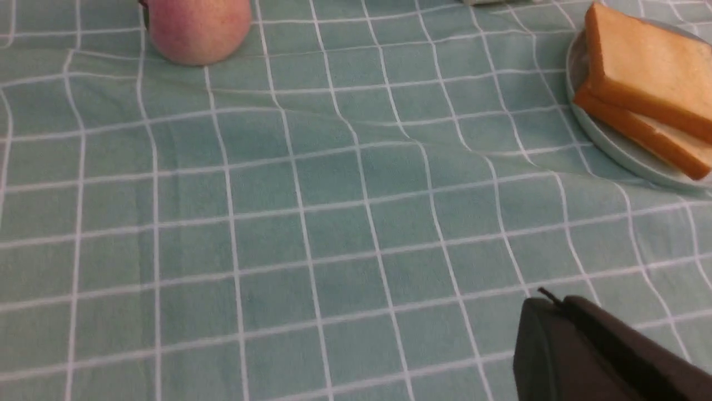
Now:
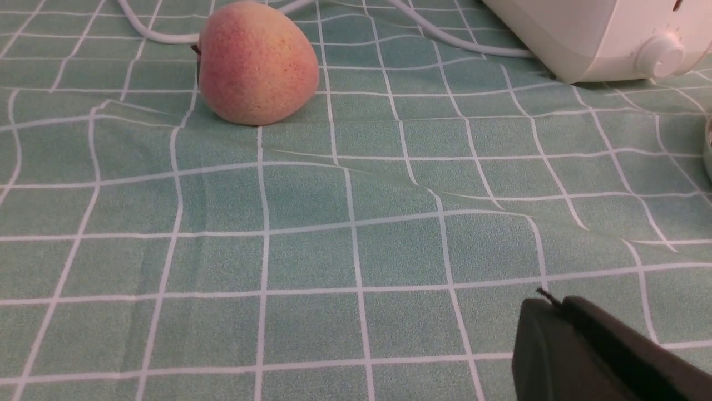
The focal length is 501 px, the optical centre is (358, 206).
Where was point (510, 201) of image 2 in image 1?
[412, 125]
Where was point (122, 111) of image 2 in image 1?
[86, 62]
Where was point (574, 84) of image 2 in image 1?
[472, 5]
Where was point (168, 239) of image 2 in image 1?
[151, 179]
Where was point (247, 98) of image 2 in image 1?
[194, 50]
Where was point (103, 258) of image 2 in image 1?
[105, 198]
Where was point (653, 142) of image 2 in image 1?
[529, 61]
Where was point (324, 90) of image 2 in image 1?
[256, 20]
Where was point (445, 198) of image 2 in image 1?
[360, 133]
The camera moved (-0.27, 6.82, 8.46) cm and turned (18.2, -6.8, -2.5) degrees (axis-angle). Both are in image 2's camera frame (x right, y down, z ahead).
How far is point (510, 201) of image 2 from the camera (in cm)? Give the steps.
In image 1: (412, 125)
Lens distortion: small
Without the rotation = (412, 125) rotated by (-18.2, 6.8, 2.5) degrees = (474, 289)
Disparity in y = 289 - 201 = 88 px
Pixels from centre = 289 - 206 = 83 px
Depth = (focal length * move down - pixels from centre * move ahead) / disparity = (501 * 6.82 - 83 * 8.46) / 88 = (3416.82 - 702.18) / 88 = 2714.64 / 88 = 30.8 cm
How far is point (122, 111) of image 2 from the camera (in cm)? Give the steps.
In image 1: (86, 62)
Lens distortion: small
Without the rotation = (86, 62) rotated by (-18.2, 6.8, 2.5) degrees = (170, 219)
Disparity in y = 219 - 111 = 108 px
Pixels from centre = 219 - 206 = 13 px
Depth = (focal length * move down - pixels from centre * move ahead) / disparity = (501 * 6.82 - 13 * 8.46) / 108 = (3416.82 - 109.98) / 108 = 3306.84 / 108 = 30.6 cm
